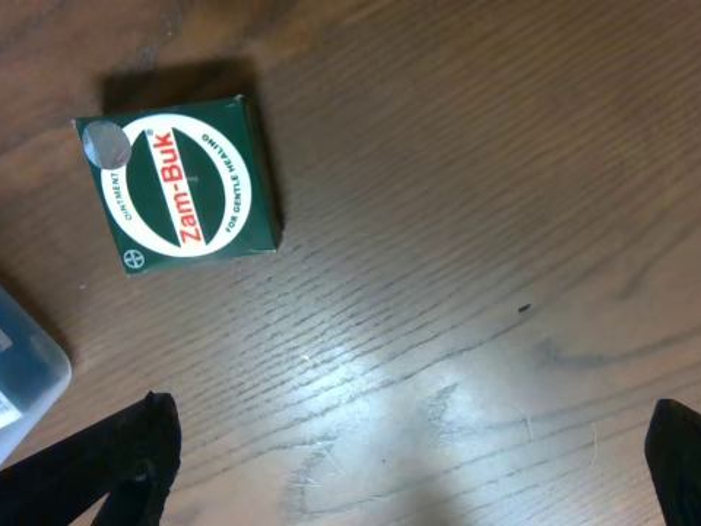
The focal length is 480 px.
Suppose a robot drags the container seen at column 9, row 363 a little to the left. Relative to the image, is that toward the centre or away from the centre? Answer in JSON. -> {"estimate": "away from the centre"}
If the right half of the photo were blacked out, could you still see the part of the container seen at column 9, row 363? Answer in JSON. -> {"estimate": "yes"}
